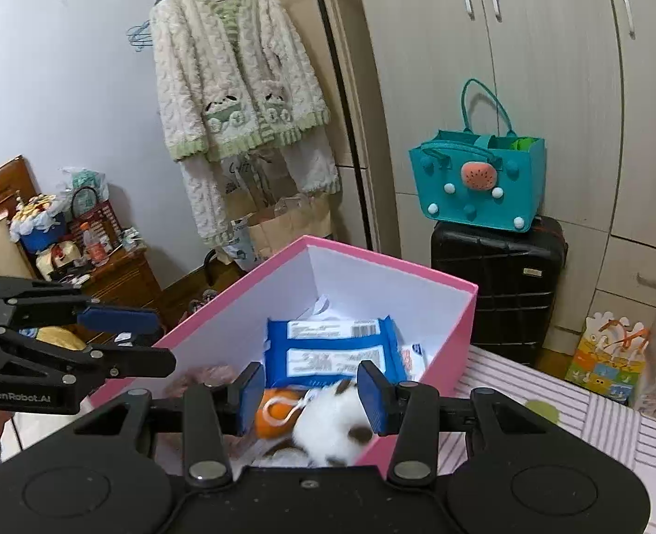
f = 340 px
Which object has the greater depth, point (139, 270) or point (565, 243)? Point (139, 270).
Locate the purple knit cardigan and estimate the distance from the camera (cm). No purple knit cardigan in view, so I can't say.
Where in the image can you see a hanging cardigan? (240, 77)
